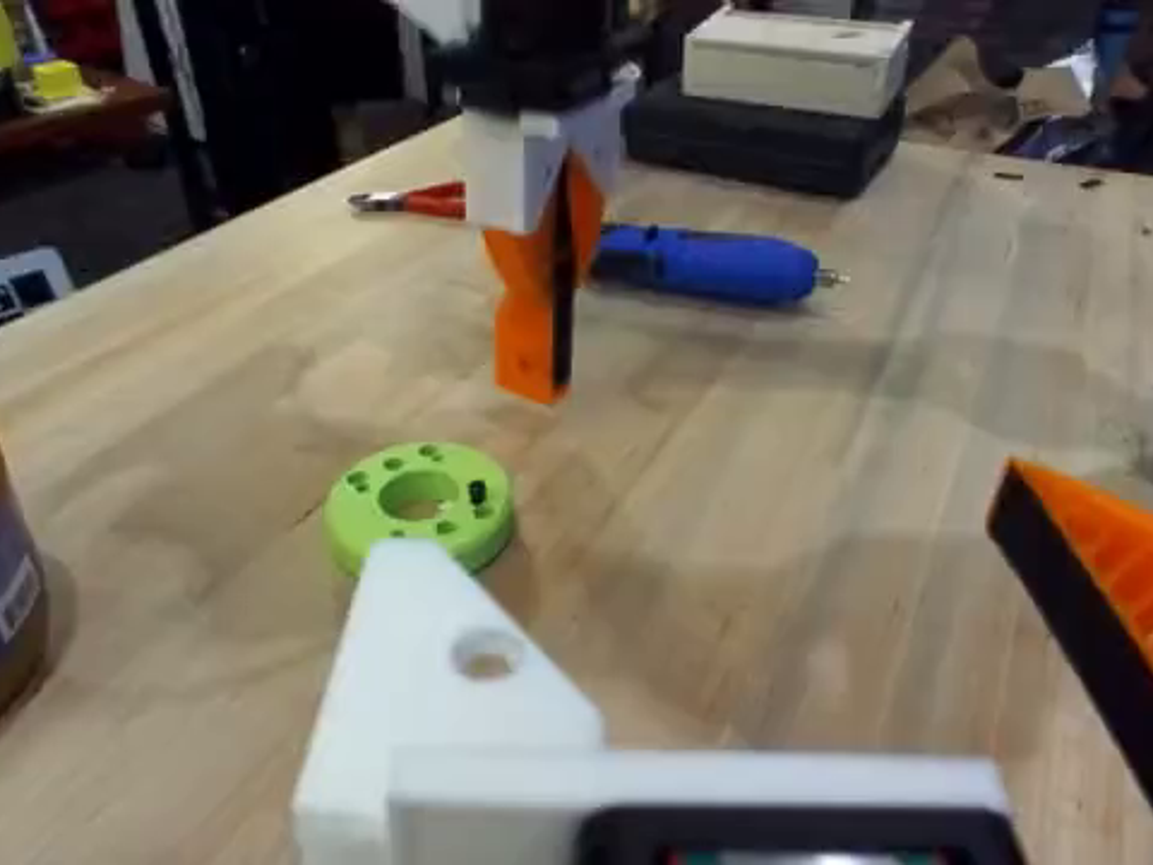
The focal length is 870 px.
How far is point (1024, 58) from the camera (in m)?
1.596
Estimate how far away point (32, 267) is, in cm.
141.6
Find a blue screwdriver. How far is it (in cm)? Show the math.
Position in the image: (736, 267)
Endpoints: (715, 299), (722, 234)
Size in pixels = sqrt((722 - 715)^2 + (299 - 234)^2) = 65 px
Physical size: about 4.4 cm
Depth = focal length * physical size / size in pixels = 870 * 4.4 / 65 = 58.9 cm
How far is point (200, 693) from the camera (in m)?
0.351
